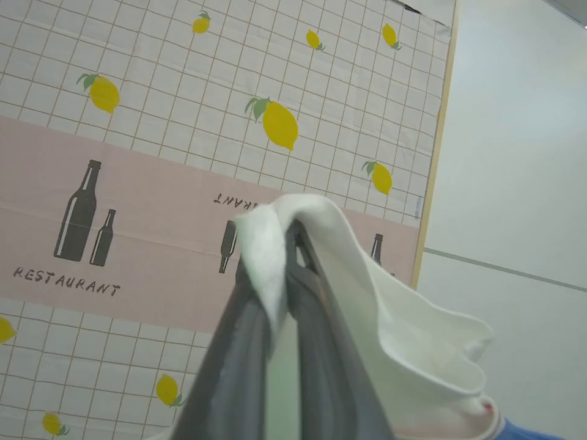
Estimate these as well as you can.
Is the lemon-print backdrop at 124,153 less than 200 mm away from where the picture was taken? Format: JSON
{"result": false}
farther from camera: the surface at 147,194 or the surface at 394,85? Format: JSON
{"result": "surface at 394,85"}
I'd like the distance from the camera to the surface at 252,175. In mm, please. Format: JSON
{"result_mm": 547}
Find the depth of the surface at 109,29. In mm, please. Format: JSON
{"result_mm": 465}
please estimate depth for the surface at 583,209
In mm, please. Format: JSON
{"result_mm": 915}
